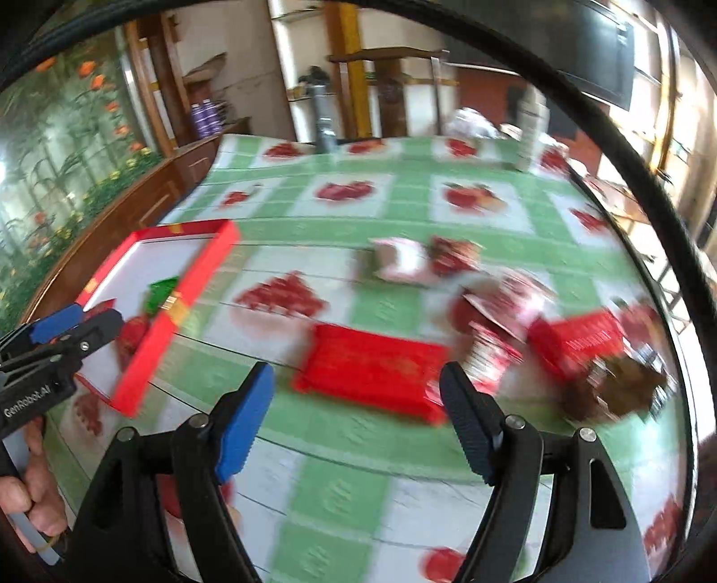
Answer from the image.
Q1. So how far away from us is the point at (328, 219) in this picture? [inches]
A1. 13.1 inches

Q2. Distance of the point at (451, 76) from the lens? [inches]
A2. 40.9 inches

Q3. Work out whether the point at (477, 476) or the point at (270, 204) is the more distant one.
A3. The point at (270, 204)

